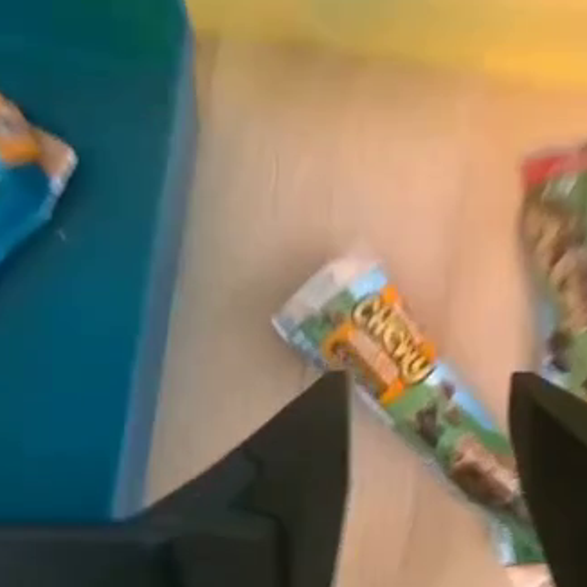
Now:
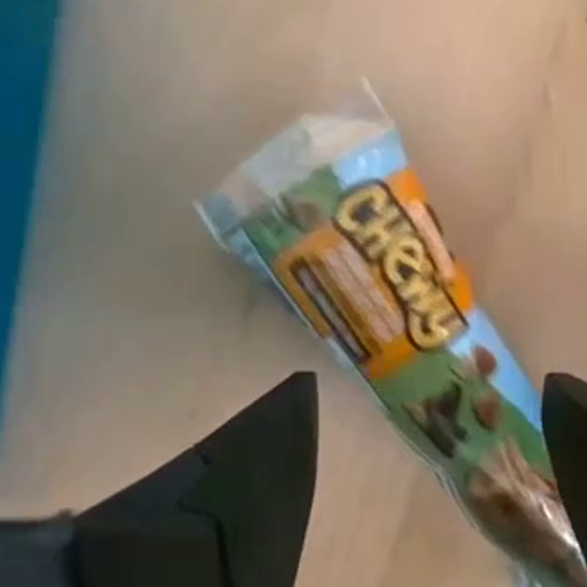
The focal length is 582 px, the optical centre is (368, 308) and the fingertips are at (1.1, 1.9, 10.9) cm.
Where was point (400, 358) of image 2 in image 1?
[398, 392]
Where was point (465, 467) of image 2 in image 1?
[445, 451]
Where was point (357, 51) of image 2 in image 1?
[352, 223]
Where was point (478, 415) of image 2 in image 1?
[448, 418]
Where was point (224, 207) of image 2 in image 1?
[288, 318]
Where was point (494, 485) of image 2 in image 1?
[464, 458]
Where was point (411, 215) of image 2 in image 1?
[395, 309]
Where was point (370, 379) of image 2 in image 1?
[382, 407]
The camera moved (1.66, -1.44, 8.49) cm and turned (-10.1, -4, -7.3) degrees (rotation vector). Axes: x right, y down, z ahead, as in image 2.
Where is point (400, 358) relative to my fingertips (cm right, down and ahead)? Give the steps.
Match in image 1: (398, 392)
Lens distortion: small
Corrected for the turn = (398, 392) rotated by (10.1, 4, 7.3) degrees = (434, 295)
Parallax in y = 295 - 358 = -63 px
Pixels from centre = 295 - 308 = -13 px
Depth = (focal length * move down - pixels from centre * move ahead) / parallax = (582 * (-1.44) - (-13) * 8.49) / (-63) = (-838.08 - (-110.37)) / (-63) = -727.71 / (-63) = 11.6 cm
Right of the camera = (x - centre x) * depth / focal length = (400 - 368) * 11.6 / 582 = 0.6 cm
Down from the camera = (y - centre y) * depth / focal length = (358 - 308) * 11.6 / 582 = 1.0 cm
From the fingertips = (right, down, depth) - fingertips = (0.6, 1.0, 11.6) - (1.1, 1.9, 10.9) = (-0.5, -0.9, 0.7) cm
Is that point where the fingertips would close? maybe
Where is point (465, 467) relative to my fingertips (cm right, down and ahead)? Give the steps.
Match in image 1: (445, 451)
Lens distortion: small
Corrected for the turn = (445, 451) rotated by (10.1, 4, 7.3) degrees = (472, 358)
Parallax in y = 358 - 467 = -109 px
Pixels from centre = 358 - 308 = 50 px
Depth = (focal length * move down - pixels from centre * move ahead) / parallax = (582 * (-1.44) - 50 * 8.49) / (-109) = (-838.08 - 424.5) / (-109) = -1262.58 / (-109) = 11.6 cm
Right of the camera = (x - centre x) * depth / focal length = (465 - 368) * 11.6 / 582 = 1.9 cm
Down from the camera = (y - centre y) * depth / focal length = (467 - 308) * 11.6 / 582 = 3.2 cm
From the fingertips = (right, down, depth) - fingertips = (1.9, 3.2, 11.6) - (1.1, 1.9, 10.9) = (0.8, 1.3, 0.7) cm
Is that point where the fingertips would close? maybe
